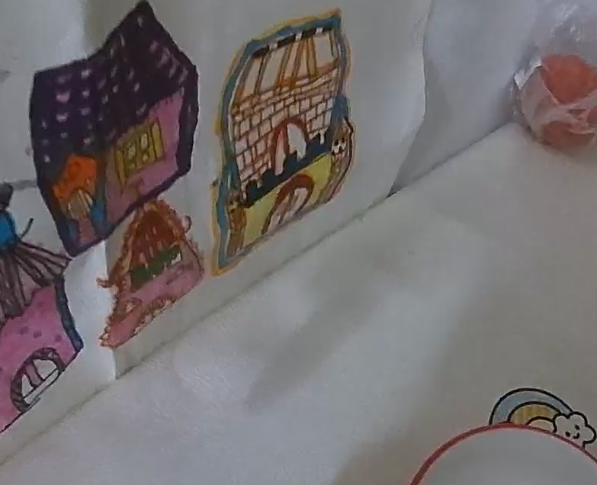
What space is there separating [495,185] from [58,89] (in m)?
0.287

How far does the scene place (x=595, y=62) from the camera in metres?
0.363

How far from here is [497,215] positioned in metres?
0.329

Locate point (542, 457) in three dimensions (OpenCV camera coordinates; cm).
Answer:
(8.6, 7.1, 17.6)

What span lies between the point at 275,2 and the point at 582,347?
21.2cm

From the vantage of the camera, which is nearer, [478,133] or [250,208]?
[250,208]

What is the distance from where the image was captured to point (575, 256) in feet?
1.024

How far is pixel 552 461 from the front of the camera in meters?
0.174

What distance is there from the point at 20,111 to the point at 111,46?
30 millimetres

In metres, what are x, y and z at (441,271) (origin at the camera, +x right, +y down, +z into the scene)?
(0.072, 0.013, 0.285)

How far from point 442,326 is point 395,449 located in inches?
2.80

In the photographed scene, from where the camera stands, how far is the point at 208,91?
0.184 meters

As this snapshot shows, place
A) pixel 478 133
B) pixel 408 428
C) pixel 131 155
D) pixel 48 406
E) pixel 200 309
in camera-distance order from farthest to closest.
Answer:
pixel 478 133 → pixel 200 309 → pixel 408 428 → pixel 48 406 → pixel 131 155

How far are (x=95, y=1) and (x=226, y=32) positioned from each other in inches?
2.07

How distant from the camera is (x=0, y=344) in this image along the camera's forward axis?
0.161m

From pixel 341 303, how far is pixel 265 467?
90 mm

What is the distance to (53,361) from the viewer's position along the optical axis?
18.5cm

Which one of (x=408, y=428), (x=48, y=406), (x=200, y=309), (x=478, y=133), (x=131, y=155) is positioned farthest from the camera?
(x=478, y=133)

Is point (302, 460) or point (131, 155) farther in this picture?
point (302, 460)

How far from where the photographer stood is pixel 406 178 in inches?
13.12

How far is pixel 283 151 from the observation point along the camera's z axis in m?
0.231

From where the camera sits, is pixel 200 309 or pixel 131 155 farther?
pixel 200 309

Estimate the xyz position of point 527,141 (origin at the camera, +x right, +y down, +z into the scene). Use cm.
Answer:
(17.3, -8.3, 40.9)
